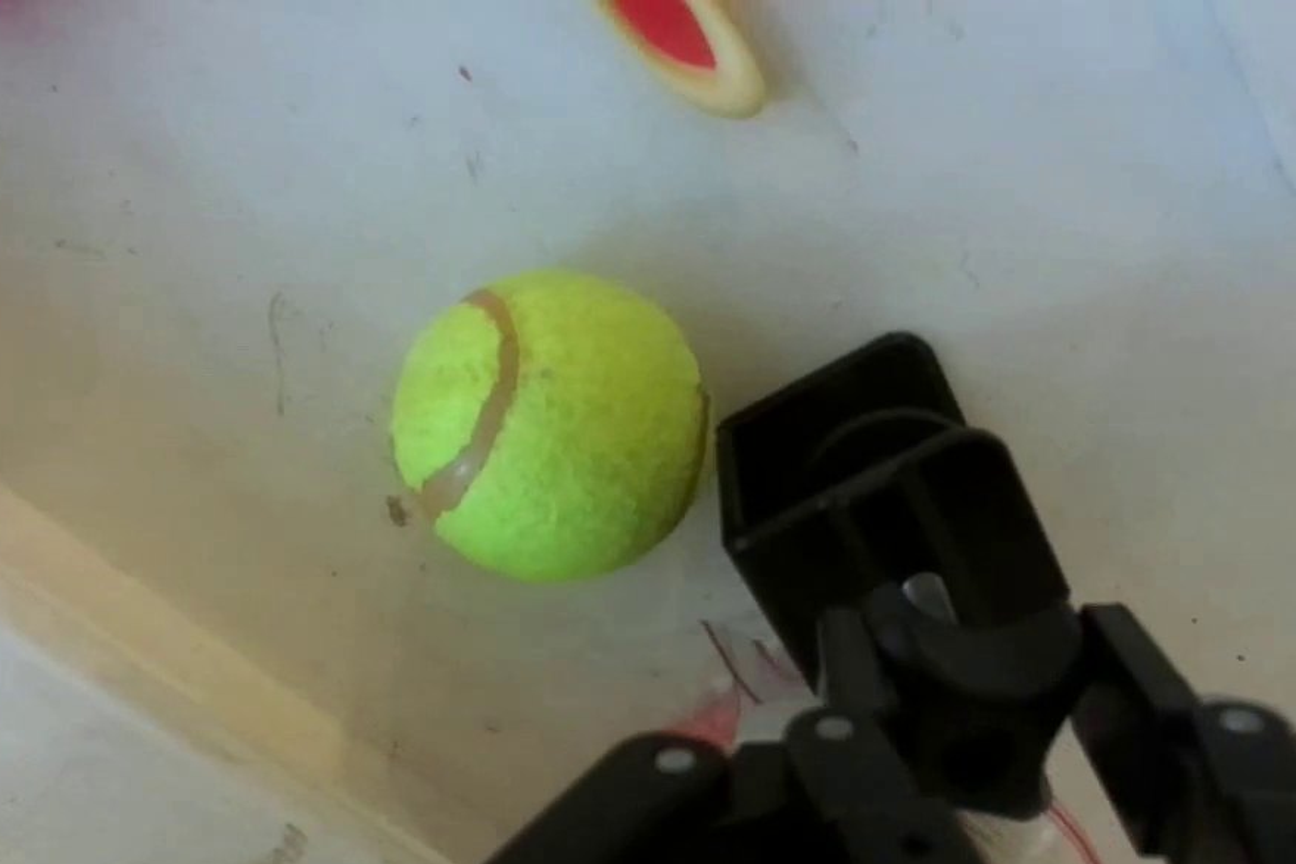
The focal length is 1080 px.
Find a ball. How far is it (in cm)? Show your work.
Pixel: (551, 424)
Edges: (391, 426), (707, 426)
Size in pixels = 707 - 391 = 316 px
Actual size ≈ 5.8 cm
Depth = focal length · actual size / size in pixels = 1080 · 5.8 / 316 = 19.8 cm
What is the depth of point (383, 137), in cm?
21.9
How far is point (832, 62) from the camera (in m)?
0.222
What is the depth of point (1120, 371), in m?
0.258
